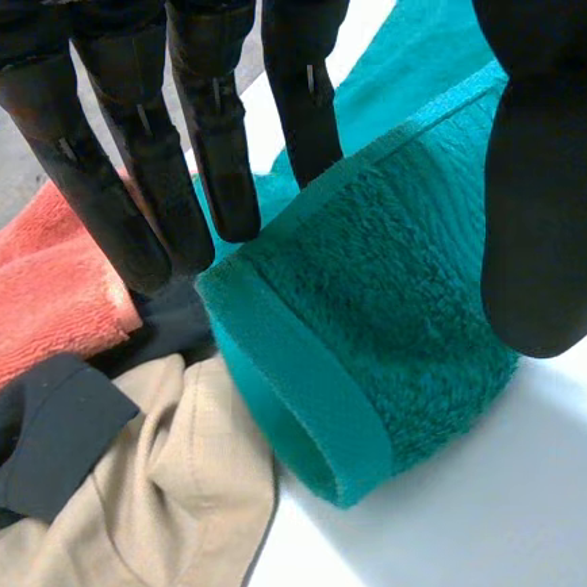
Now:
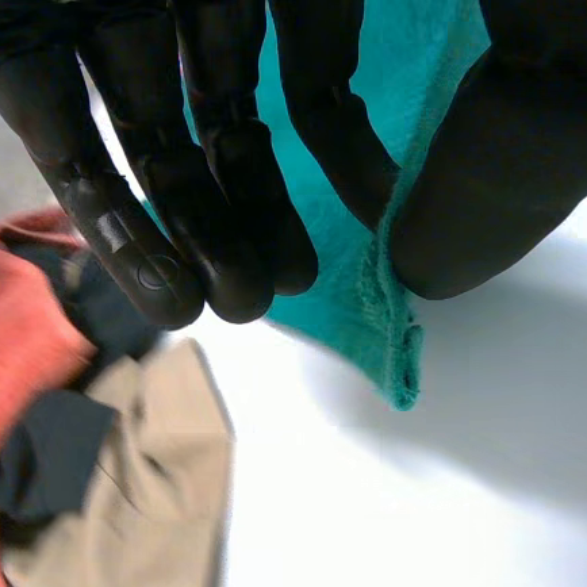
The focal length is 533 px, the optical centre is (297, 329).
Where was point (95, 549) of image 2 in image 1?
[40, 585]
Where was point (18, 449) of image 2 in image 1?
[4, 413]
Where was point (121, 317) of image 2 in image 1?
[185, 303]
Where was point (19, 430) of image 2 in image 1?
[15, 391]
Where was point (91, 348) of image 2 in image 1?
[138, 325]
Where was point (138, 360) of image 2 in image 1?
[188, 364]
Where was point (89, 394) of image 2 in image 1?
[114, 379]
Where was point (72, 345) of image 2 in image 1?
[117, 314]
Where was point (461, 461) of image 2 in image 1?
out of view
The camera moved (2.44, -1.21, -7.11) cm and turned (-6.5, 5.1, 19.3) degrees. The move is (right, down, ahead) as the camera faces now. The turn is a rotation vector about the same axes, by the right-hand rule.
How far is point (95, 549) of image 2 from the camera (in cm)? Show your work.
In image 1: (40, 585)
Lens distortion: small
Corrected for the turn = (40, 585) rotated by (6.5, -5.1, -19.3) degrees = (86, 599)
Disparity in y = 599 − 549 = 50 px
Pixels from centre = 599 − 329 = 270 px
Depth = (focal length × move down − pixels from centre × move ahead) ÷ disparity = (533 × (-1.21) − 270 × (-7.11)) ÷ 50 = (-644.93 − (-1919.7)) ÷ 50 = 1274.77 ÷ 50 = 25.5 cm
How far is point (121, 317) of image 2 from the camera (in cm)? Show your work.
In image 1: (185, 303)
Lens distortion: small
Corrected for the turn = (185, 303) rotated by (6.5, -5.1, -19.3) degrees = (121, 290)
Disparity in y = 290 − 317 = -27 px
Pixels from centre = 290 − 329 = -39 px
Depth = (focal length × move down − pixels from centre × move ahead) ÷ disparity = (533 × (-1.21) − (-39) × (-7.11)) ÷ (-27) = (-644.93 − 277.29) ÷ (-27) = -922.22 ÷ (-27) = 34.2 cm
